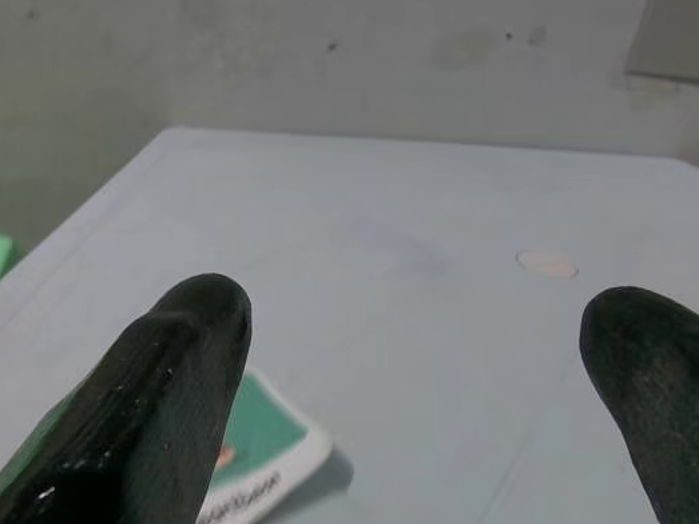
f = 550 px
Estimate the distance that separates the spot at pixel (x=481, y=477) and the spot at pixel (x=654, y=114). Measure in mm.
Just about 780 millimetres.

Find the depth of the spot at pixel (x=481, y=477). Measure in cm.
Around 22.5 centimetres.

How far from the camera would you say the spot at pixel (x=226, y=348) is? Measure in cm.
It's 8.9 centimetres away.

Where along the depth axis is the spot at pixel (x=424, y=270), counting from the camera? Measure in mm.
Maybe 401 millimetres.

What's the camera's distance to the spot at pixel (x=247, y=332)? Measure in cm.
Roughly 10.2 centimetres.

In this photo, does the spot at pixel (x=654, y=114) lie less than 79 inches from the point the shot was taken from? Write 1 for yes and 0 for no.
1

